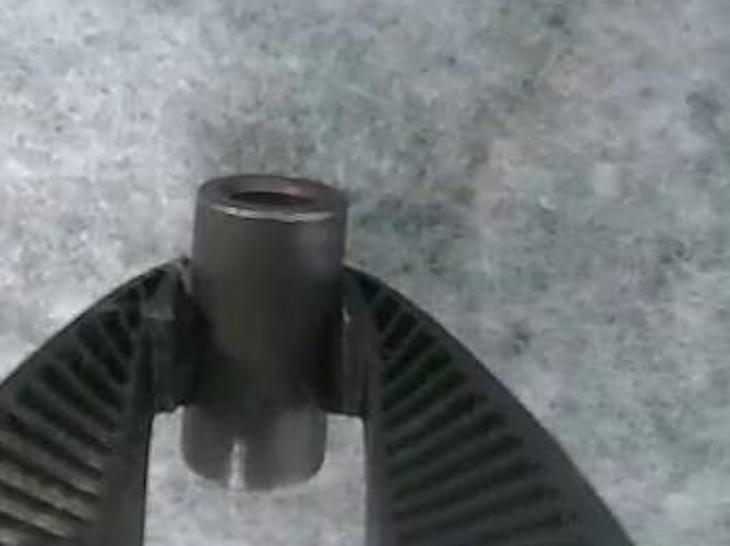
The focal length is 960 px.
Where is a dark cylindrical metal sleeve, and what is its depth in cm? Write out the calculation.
Location: (267, 265)
Opposite edges: (250, 487), (273, 177)
Span in pixels = sqrt((273 - 250)^2 + (487 - 177)^2) = 311 px
True span: about 3.8 cm
Depth = focal length * true span / span in pixels = 960 * 3.8 / 311 = 11.7 cm
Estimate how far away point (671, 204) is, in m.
0.13
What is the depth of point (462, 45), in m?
0.13
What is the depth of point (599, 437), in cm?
13.6
